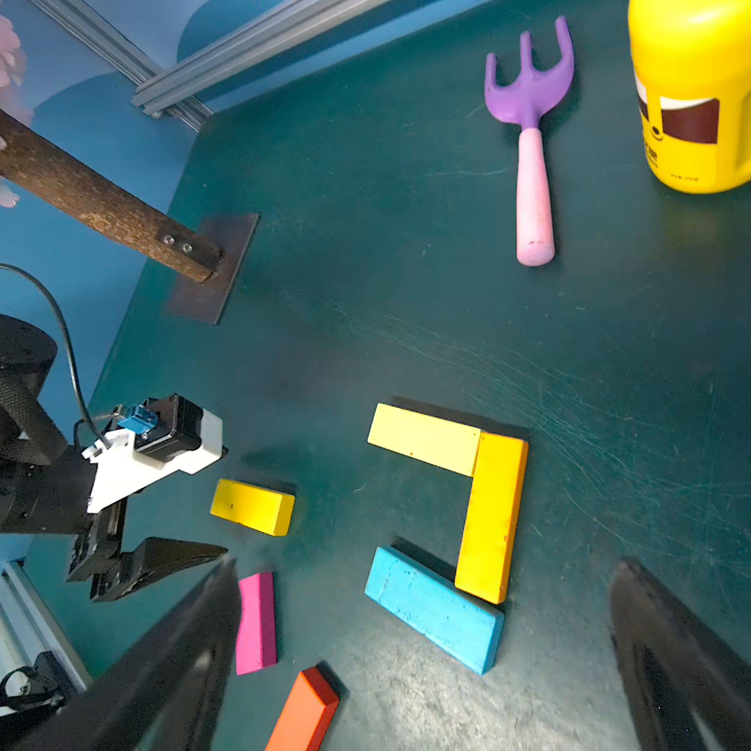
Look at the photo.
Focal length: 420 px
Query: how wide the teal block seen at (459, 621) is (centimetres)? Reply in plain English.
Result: The teal block seen at (459, 621) is approximately 3.3 cm in width.
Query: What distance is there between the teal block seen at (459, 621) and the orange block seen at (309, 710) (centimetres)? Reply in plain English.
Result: The vector from the teal block seen at (459, 621) to the orange block seen at (309, 710) has a length of 12.7 cm.
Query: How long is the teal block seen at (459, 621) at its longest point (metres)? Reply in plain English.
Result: The estimate for the length of the teal block seen at (459, 621) is 0.091 m.
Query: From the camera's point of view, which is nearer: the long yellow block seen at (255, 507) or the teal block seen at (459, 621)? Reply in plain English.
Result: Looking at the long yellow block seen at (255, 507) and the teal block seen at (459, 621), what sits nearer the lens is the teal block.
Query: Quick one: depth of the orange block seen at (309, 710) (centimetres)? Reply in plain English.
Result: Seen from the camera, the orange block seen at (309, 710) lies at a depth of 28.1 cm.
